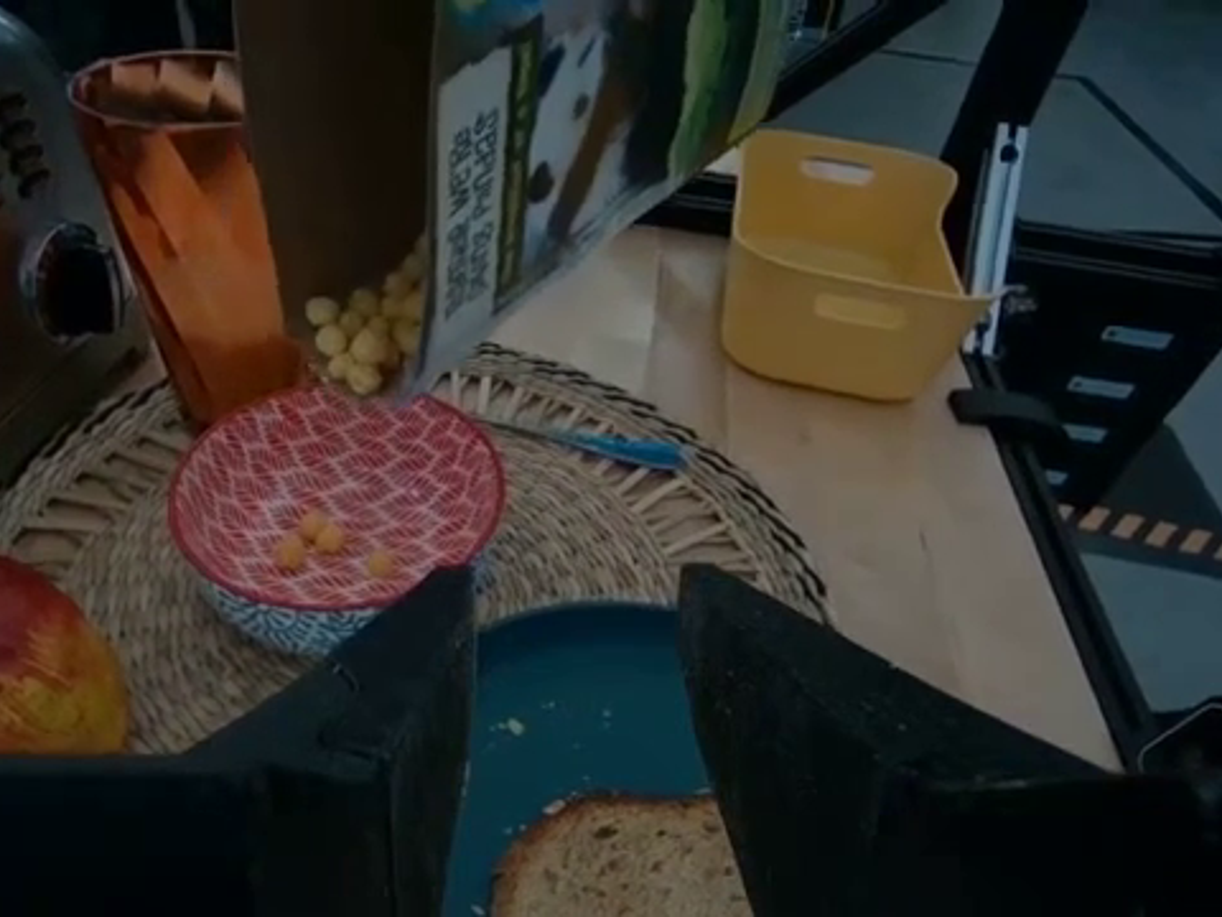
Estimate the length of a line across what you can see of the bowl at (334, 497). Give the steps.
Real size ≈ 11.8 cm
Opposite edges: (169, 497), (502, 497)
Size in pixels = 502 − 169 = 333 px
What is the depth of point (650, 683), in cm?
29.7
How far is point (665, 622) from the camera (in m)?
0.299
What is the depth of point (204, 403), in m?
0.385
